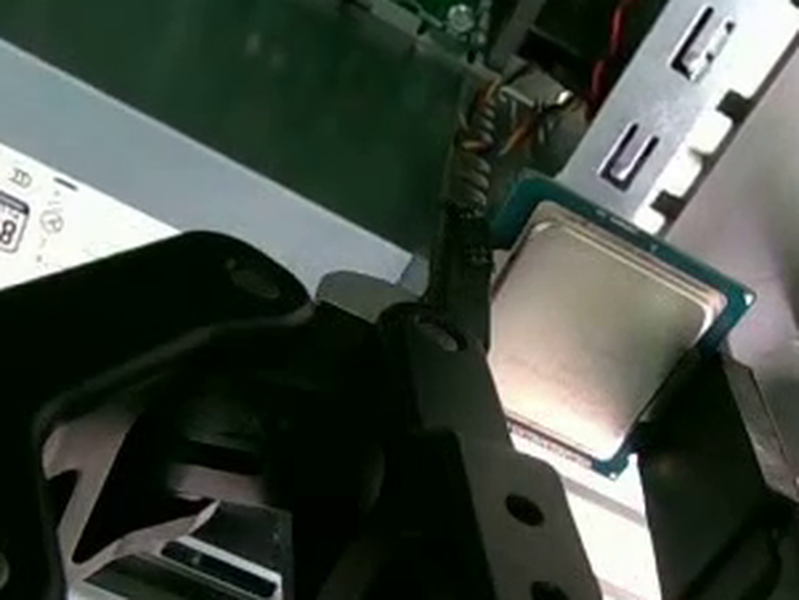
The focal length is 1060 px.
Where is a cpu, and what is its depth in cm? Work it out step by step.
Pixel: (603, 325)
Endpoints: (528, 429), (638, 232)
Size in pixels = √((638 − 528)² + (429 − 232)²) = 226 px
True size ≈ 3.3 cm
Distance = focal length × true size ÷ size in pixels = 1060 × 3.3 ÷ 226 = 15.5 cm
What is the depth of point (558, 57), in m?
0.188
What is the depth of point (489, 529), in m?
0.086
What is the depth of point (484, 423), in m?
0.104
